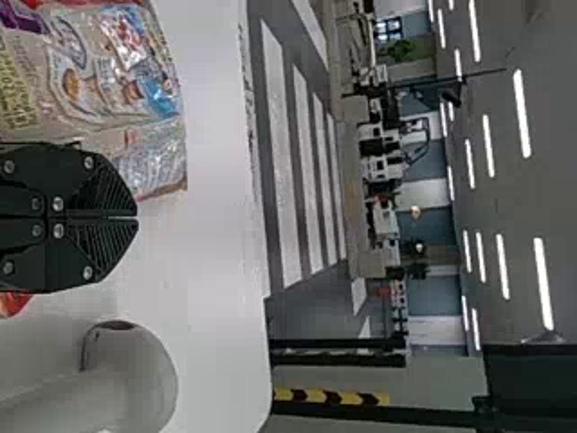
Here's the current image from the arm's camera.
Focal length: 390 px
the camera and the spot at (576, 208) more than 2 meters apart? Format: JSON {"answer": true}
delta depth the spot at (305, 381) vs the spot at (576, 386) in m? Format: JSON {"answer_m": 1.22}
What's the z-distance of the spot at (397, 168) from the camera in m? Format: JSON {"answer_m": 9.77}
